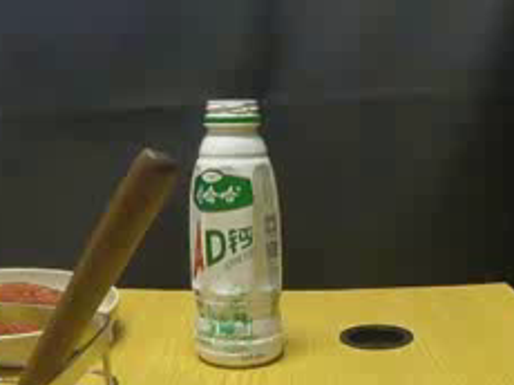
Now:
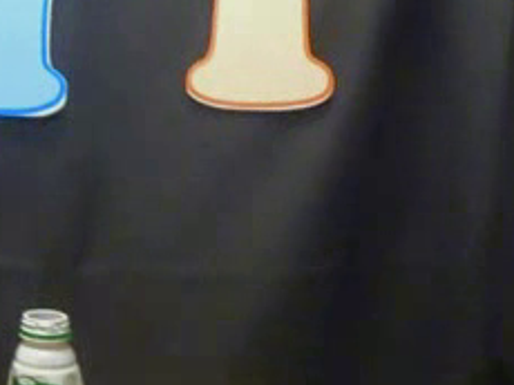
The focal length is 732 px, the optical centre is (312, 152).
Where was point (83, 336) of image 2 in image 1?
[276, 176]
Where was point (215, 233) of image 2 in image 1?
[412, 56]
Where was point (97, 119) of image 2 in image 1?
out of view
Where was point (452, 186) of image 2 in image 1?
out of view
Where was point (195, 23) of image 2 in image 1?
out of view
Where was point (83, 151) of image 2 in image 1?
out of view
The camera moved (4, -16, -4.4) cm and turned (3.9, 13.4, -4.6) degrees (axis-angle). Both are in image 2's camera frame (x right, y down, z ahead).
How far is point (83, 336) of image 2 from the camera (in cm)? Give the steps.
Match in image 1: (276, 176)
Lens distortion: too large to triangulate
Depth: about 73.7 cm
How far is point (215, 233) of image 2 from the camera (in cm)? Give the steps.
Match in image 1: (412, 56)
Lens distortion: too large to triangulate
Depth: about 78.5 cm
